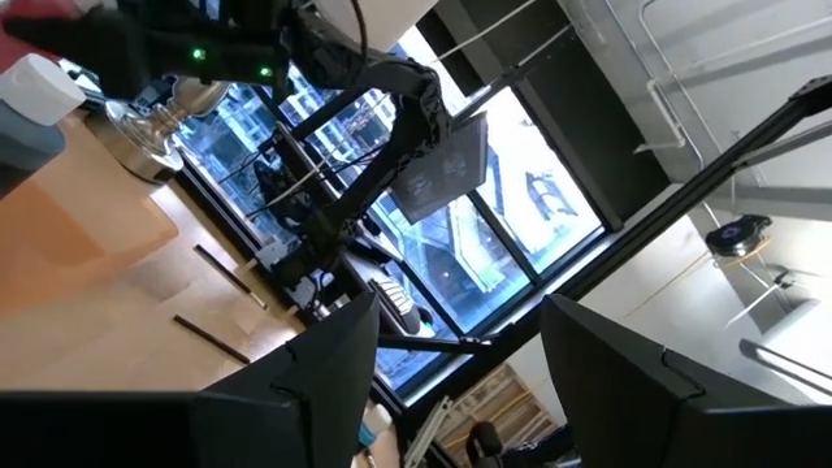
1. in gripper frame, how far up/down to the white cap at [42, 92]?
Up: 5.3 cm.
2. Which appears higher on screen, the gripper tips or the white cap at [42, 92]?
The white cap at [42, 92].
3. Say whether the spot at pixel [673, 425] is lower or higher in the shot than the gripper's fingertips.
Lower.
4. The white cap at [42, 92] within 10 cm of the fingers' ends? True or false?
False.
